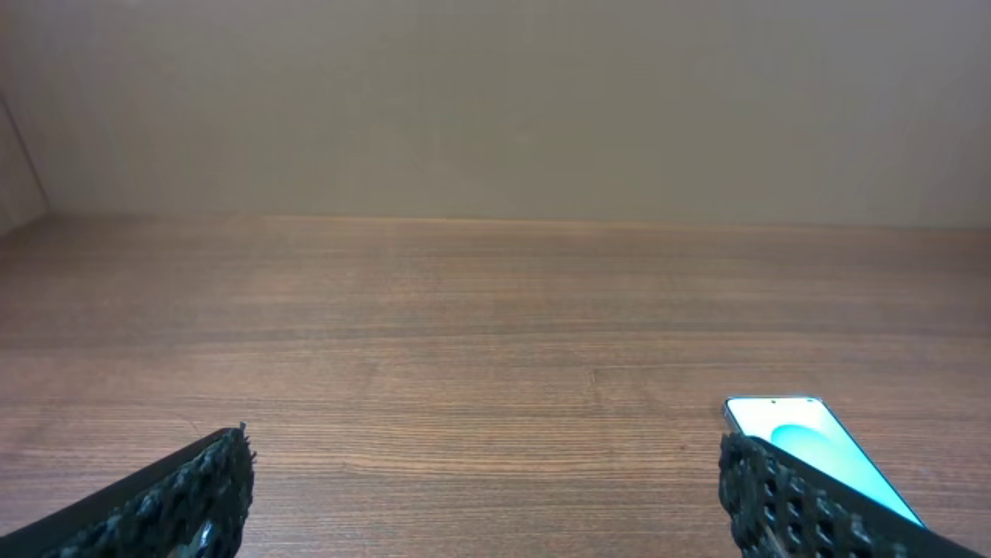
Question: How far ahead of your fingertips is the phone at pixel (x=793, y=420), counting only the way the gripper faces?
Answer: About 18.6 cm.

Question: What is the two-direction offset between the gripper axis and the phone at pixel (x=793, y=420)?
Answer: Right by 19.8 cm and down by 15.7 cm.

